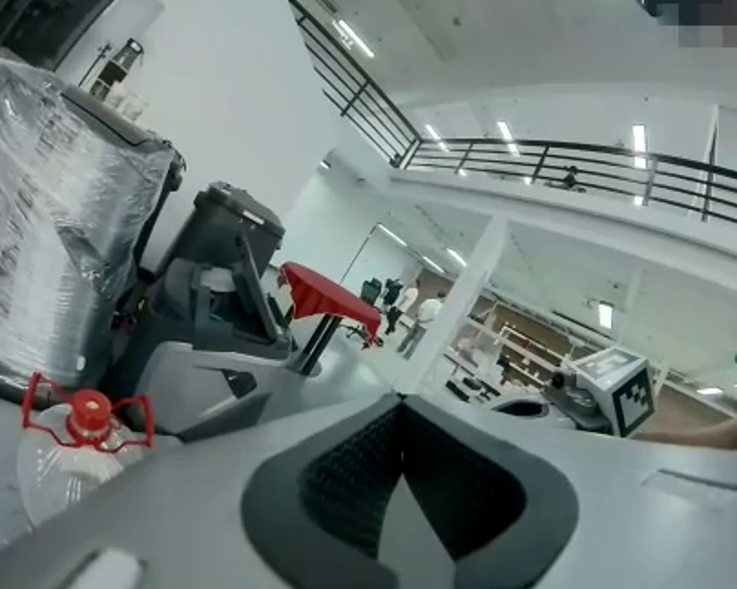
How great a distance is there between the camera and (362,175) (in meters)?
4.457

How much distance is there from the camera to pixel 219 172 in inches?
77.37

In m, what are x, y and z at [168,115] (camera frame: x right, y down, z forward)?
(-1.518, -1.245, 1.572)

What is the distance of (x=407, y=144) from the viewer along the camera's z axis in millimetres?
4704

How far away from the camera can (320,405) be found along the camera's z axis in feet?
6.819

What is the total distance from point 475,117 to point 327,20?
4472 mm

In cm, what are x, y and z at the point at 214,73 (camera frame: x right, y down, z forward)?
(-123.6, -161.5, 159.1)

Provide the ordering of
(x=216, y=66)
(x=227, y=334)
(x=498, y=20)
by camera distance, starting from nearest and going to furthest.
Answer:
(x=227, y=334)
(x=216, y=66)
(x=498, y=20)

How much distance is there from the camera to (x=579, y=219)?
2160 millimetres

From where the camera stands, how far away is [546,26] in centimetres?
253.4

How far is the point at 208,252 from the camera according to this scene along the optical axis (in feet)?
4.847

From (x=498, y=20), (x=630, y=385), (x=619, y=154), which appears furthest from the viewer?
(x=498, y=20)

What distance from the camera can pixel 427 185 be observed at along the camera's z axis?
12.714ft

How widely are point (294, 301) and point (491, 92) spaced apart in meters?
4.803

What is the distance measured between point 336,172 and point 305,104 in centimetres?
324.1

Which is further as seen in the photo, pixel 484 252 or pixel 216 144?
pixel 484 252

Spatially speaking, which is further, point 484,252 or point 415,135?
point 415,135

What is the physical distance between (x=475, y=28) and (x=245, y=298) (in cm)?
583.9

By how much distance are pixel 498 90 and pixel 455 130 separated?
352.1 cm

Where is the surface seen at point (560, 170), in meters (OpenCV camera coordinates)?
(2.367, -1.506, 2.681)

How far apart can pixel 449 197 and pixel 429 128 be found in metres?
5.280

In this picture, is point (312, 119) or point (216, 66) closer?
point (216, 66)

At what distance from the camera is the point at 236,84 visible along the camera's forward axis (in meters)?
1.713
